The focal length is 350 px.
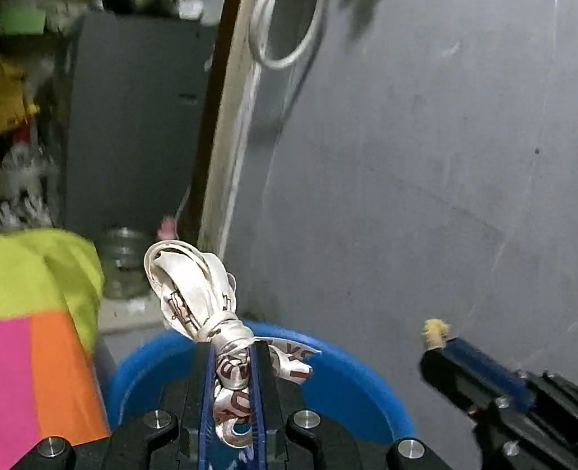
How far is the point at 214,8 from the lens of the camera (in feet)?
3.70

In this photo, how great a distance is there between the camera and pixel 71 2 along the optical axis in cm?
123.8

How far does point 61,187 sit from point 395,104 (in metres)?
1.03

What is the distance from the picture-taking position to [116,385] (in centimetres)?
23.0

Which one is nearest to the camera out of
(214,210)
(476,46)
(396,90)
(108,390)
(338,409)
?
(108,390)

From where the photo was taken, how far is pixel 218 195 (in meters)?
0.88

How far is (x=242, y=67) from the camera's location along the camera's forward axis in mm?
753

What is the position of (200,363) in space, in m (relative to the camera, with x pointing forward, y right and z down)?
(0.098, -0.026, 0.039)

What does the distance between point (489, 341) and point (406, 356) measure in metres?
0.18

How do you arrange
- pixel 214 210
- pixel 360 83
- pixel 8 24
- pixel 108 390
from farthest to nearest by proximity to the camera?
pixel 8 24 > pixel 214 210 > pixel 360 83 > pixel 108 390

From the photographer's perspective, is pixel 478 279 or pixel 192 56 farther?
pixel 192 56

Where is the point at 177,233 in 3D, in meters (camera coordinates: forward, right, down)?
(1.060, -0.355, -0.008)

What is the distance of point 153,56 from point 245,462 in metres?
1.08

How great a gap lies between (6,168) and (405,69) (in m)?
1.53

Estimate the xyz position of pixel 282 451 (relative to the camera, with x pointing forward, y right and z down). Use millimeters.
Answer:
(65, 0, 47)

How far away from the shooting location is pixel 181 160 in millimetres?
1133

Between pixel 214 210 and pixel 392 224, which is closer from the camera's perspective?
pixel 392 224

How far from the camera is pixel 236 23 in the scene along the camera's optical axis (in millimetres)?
719

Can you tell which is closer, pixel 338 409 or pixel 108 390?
pixel 108 390

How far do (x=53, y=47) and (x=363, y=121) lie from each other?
154.9 cm

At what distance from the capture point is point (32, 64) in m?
1.17

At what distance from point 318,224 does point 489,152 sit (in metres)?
0.42

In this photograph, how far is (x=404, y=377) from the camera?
0.61 m
